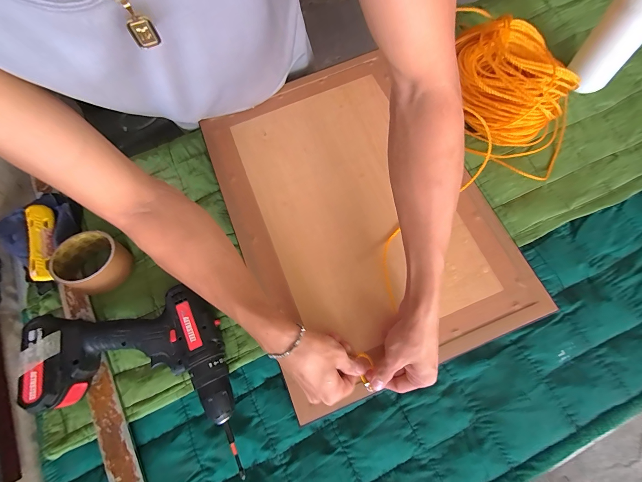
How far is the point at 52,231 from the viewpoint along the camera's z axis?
1.422 feet

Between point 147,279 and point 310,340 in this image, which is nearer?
point 310,340

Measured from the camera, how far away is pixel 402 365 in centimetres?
30.2

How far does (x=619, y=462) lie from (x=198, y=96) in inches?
62.96

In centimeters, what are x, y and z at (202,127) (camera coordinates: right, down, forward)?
(-21.3, -20.5, 49.2)

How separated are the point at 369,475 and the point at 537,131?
546 mm

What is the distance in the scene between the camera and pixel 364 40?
151.2 cm

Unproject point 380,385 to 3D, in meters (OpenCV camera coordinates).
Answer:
(0.072, 0.174, 0.327)

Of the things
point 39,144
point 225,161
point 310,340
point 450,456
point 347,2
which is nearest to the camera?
point 39,144

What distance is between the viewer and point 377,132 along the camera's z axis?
1.558ft

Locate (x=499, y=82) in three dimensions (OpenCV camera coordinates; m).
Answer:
(0.266, -0.236, 0.407)

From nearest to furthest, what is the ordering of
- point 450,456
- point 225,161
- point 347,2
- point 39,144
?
1. point 39,144
2. point 450,456
3. point 225,161
4. point 347,2

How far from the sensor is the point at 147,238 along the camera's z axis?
294 mm

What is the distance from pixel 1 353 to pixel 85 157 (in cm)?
38.8

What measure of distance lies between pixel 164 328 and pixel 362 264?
282mm

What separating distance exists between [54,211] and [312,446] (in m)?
0.538

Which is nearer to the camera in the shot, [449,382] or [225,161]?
[449,382]

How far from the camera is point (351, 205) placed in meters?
0.428

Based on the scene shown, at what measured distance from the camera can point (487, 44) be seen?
0.411 meters

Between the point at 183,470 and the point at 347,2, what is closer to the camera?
the point at 183,470

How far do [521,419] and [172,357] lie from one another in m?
0.455

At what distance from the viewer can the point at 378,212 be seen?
419 millimetres

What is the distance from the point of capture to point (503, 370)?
0.364 meters
